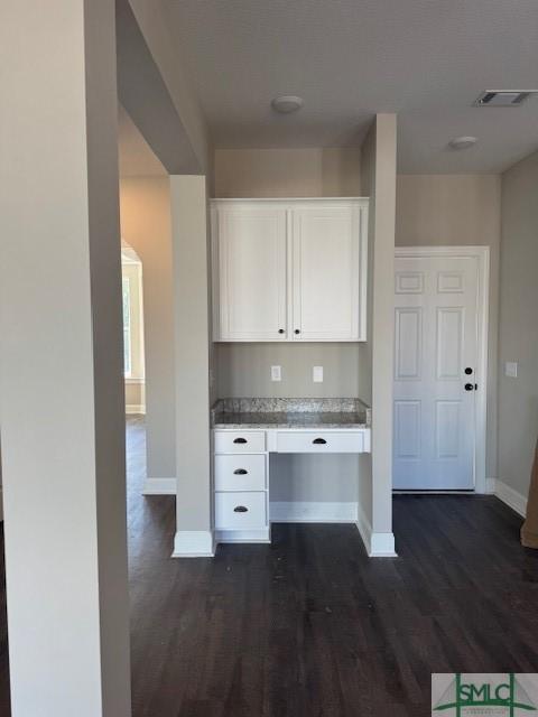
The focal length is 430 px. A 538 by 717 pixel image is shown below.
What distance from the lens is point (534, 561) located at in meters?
2.80

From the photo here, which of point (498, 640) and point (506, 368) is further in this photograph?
point (506, 368)

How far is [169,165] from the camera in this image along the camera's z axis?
265 centimetres

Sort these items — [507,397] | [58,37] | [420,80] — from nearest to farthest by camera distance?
[58,37]
[420,80]
[507,397]

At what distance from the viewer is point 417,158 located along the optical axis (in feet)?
11.3

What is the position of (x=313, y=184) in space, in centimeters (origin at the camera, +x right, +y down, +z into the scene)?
(34, -133, 332)

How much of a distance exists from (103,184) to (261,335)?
209cm

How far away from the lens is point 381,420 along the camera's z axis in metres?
2.86

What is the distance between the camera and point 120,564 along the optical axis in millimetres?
1196

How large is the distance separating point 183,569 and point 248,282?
1.95 m

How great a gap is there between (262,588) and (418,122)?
3.11 meters

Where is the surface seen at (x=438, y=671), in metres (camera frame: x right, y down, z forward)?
(0.73, 1.36, 1.88)

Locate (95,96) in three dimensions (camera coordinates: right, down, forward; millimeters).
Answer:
(-412, -622, 1032)

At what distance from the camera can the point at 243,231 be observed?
3.07m

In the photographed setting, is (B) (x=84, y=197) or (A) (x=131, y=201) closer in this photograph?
(B) (x=84, y=197)

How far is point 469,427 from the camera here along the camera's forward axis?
3.98m

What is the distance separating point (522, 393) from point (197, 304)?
271 centimetres

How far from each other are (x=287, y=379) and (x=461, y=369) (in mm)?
1696

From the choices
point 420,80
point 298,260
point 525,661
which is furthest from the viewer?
point 298,260

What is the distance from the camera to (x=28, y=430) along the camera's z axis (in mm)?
998

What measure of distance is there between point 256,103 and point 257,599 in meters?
2.89

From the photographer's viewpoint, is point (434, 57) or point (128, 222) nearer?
point (434, 57)

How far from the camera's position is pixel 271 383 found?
3432mm
